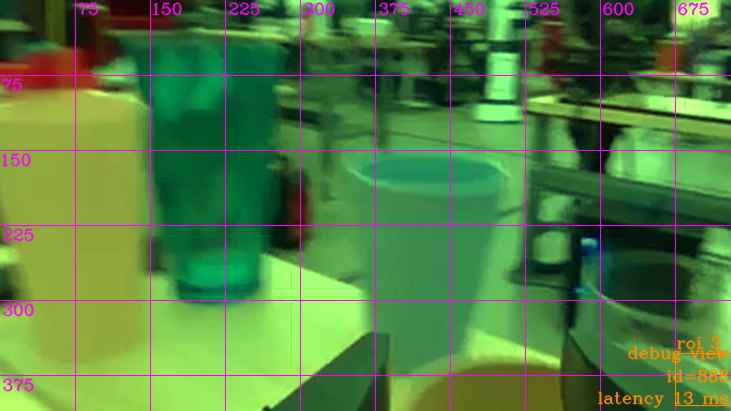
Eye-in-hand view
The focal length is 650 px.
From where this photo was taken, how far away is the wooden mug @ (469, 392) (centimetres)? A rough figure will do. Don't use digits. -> twenty-one centimetres
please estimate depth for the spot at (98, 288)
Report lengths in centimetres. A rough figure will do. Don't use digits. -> thirty-four centimetres
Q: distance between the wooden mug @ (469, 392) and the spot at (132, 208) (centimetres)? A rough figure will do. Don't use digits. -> twenty-one centimetres
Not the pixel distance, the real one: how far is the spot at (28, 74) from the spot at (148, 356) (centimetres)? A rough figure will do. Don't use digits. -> two hundred fifty-three centimetres
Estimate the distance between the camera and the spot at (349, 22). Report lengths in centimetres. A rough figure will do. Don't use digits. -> four hundred twenty-seven centimetres
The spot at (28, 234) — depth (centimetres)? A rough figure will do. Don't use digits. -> thirty-two centimetres
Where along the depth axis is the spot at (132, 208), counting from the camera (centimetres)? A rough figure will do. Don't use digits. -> thirty-four centimetres
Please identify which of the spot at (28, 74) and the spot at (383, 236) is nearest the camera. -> the spot at (383, 236)
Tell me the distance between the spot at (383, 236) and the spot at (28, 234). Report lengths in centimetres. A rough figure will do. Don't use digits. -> seventeen centimetres
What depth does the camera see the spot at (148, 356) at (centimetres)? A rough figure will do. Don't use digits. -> thirty-four centimetres
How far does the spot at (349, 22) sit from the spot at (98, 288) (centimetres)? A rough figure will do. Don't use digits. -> four hundred twelve centimetres
